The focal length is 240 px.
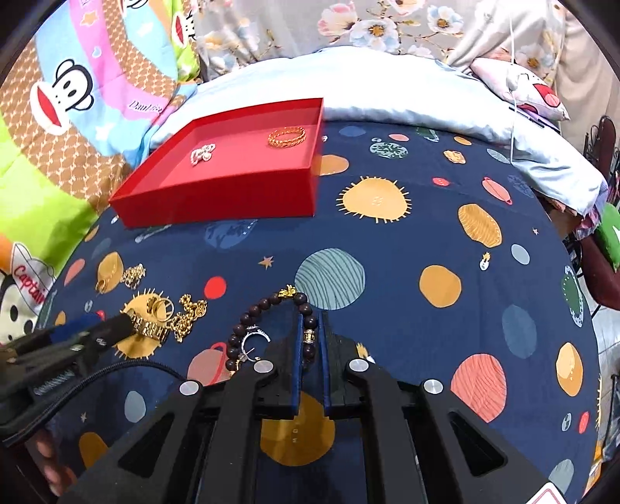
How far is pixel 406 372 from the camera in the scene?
12.2cm

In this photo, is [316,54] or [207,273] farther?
[316,54]

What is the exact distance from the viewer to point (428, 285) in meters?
0.155

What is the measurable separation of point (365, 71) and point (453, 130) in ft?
1.465

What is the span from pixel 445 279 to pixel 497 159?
0.293 m

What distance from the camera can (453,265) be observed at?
0.163 m

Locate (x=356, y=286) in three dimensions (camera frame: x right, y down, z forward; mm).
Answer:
(31, 17, 162)

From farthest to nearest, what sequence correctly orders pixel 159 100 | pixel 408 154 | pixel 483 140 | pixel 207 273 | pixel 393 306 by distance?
pixel 159 100 > pixel 483 140 > pixel 408 154 > pixel 207 273 > pixel 393 306

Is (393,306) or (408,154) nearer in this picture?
(393,306)

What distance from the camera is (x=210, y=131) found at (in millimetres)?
358

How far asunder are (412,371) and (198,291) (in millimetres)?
161

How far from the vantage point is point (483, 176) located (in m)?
0.238

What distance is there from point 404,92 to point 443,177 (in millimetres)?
311

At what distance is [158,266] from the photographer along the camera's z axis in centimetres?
19.2

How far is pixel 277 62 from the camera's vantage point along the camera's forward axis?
0.764 metres

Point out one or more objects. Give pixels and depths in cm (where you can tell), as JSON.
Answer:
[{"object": "silver ring", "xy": [254, 335]}, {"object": "pale blue pillow", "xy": [387, 89], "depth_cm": 40.0}, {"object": "dark beaded bracelet", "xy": [267, 302]}, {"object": "cartoon monkey quilt", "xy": [78, 97]}]

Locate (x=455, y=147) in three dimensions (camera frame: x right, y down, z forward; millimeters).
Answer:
(219, -171, 288)

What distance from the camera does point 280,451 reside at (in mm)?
101
